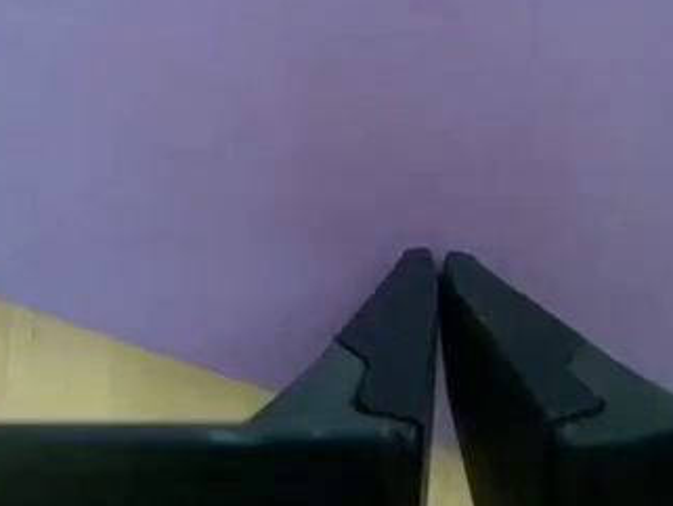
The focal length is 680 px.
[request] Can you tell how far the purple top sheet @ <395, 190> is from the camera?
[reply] 4.2 inches
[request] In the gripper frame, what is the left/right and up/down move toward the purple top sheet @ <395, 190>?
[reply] 0.3 inches left; 0.7 inches up
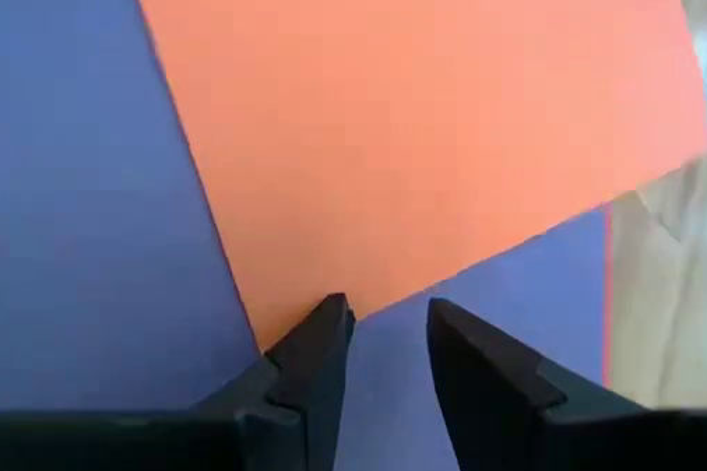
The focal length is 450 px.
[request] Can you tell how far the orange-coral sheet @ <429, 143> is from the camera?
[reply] 4.6 inches
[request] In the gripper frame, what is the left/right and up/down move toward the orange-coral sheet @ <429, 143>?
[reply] 0.4 inches right; 1.6 inches up
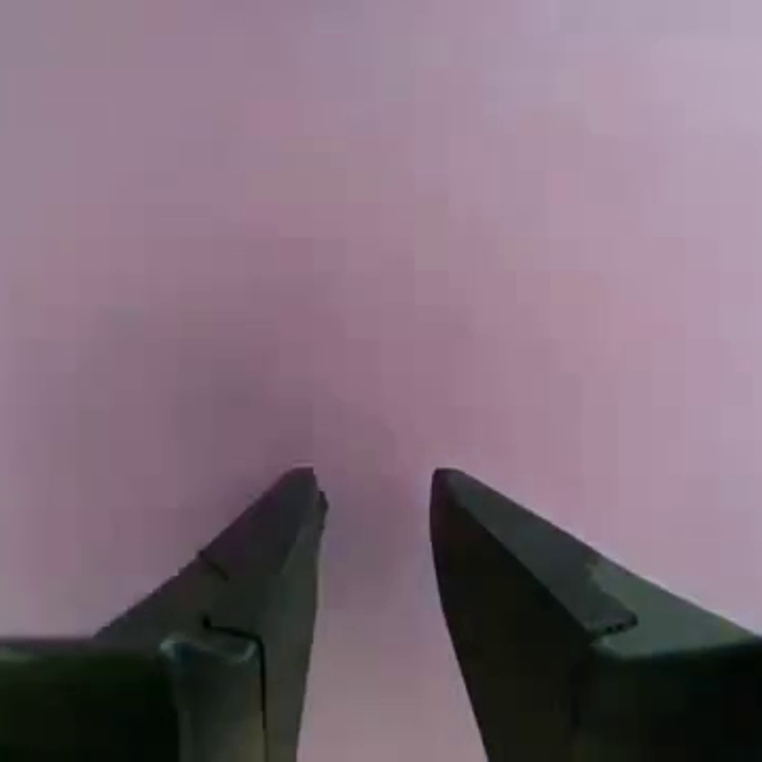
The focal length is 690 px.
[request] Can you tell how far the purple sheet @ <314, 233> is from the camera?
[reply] 4.4 inches
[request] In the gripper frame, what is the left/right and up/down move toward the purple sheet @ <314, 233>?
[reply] 0.4 inches left; 1.6 inches up
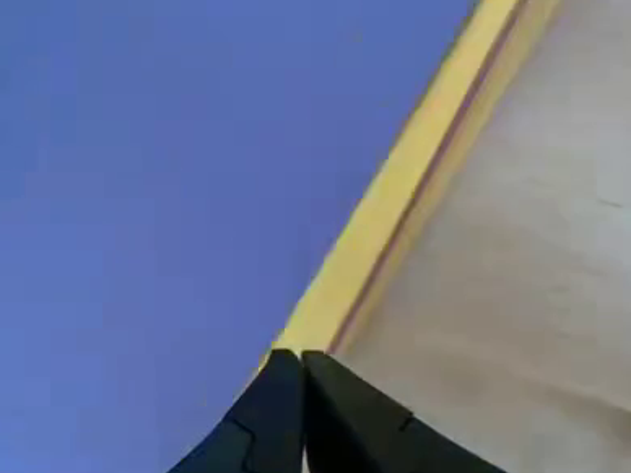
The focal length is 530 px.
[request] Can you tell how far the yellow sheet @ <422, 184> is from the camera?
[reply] 4.9 inches
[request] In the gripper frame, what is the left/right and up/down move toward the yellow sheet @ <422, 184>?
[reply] 1.1 inches right; 1.3 inches up
